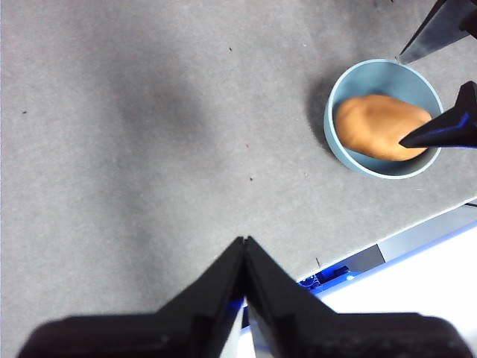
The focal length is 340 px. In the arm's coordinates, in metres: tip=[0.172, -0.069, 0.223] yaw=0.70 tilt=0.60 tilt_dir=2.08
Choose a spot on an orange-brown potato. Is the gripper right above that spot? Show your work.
Orange-brown potato: at (378, 126)
Where the gripper would land: (219, 258)
Error right in the picture ≈ 0.149 m
Error up in the picture ≈ 0.122 m
Picture right, in the arm's axes = (cos(yaw), sin(yaw)) = (cos(0.70), sin(0.70)) = (0.765, 0.644)
Picture up, in the arm's axes = (-sin(yaw), cos(yaw)) = (-0.644, 0.765)
Move = error right · picture right + error up · picture up = 0.149 · (0.765, 0.644) + 0.122 · (-0.644, 0.765) = (0.035, 0.189) m
New position = tip + move = (0.172, -0.069) + (0.035, 0.189) = (0.207, 0.120) m
Distance to move = √(0.035² + 0.189²) = 0.192 m
Lined up (within 0.02 m)? 0.192 ≥ 0.02, so no
